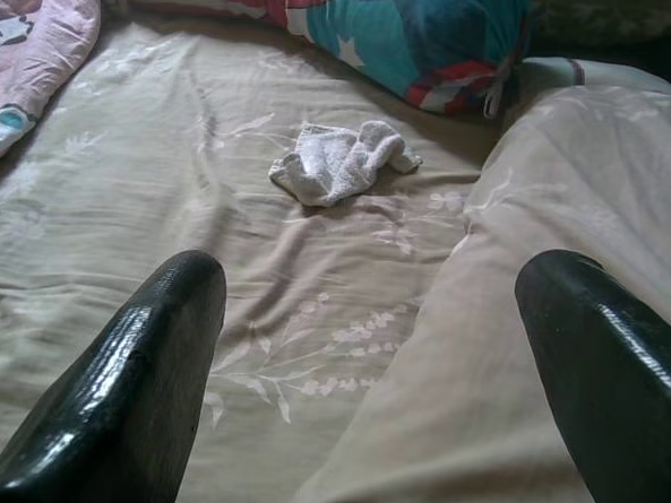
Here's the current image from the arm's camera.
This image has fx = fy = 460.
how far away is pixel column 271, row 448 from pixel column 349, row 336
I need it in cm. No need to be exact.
12
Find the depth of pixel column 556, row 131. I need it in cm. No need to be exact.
49
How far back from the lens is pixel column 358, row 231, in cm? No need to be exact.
52
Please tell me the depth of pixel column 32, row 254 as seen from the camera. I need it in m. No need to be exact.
0.47
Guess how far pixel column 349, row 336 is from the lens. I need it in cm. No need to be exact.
42
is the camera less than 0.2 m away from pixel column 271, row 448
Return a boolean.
False
